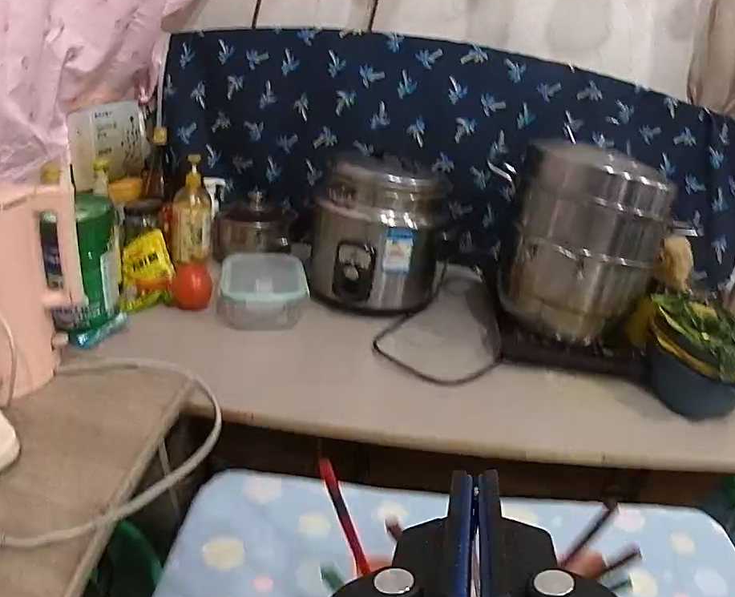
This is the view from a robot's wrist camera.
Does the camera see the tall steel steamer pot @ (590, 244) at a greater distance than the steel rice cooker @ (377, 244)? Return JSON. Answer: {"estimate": false}
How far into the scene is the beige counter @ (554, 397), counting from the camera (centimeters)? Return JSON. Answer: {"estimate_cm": 71.5}
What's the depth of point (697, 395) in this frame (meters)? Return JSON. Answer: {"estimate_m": 0.658}
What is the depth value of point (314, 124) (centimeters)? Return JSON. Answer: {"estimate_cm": 105.1}
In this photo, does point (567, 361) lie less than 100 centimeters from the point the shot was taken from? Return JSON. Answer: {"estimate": true}
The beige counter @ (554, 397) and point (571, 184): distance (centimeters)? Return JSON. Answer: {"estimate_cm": 33.3}
